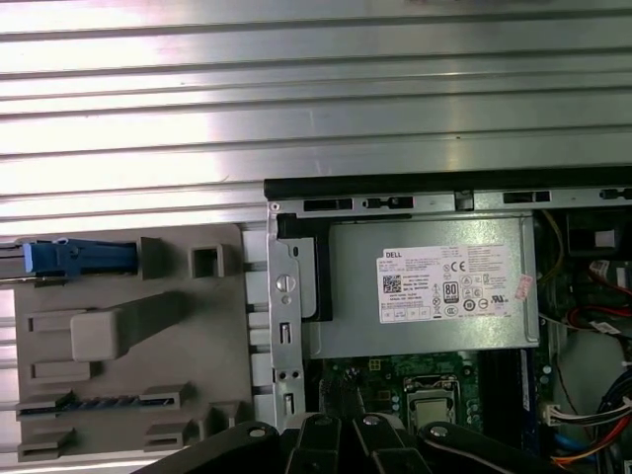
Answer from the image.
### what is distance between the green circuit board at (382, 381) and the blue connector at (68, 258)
273 mm

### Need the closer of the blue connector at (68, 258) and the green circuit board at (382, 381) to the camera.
the blue connector

